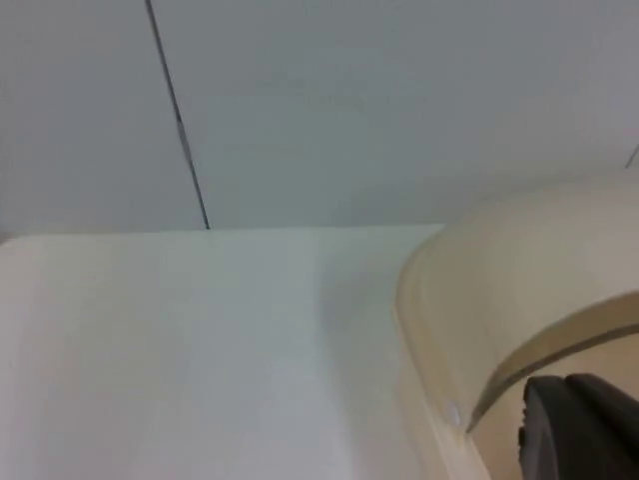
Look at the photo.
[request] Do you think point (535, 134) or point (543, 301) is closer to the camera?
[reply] point (543, 301)
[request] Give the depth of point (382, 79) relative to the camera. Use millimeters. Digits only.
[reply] 472
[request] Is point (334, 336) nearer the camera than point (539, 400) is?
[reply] no
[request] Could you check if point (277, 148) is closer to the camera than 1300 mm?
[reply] yes
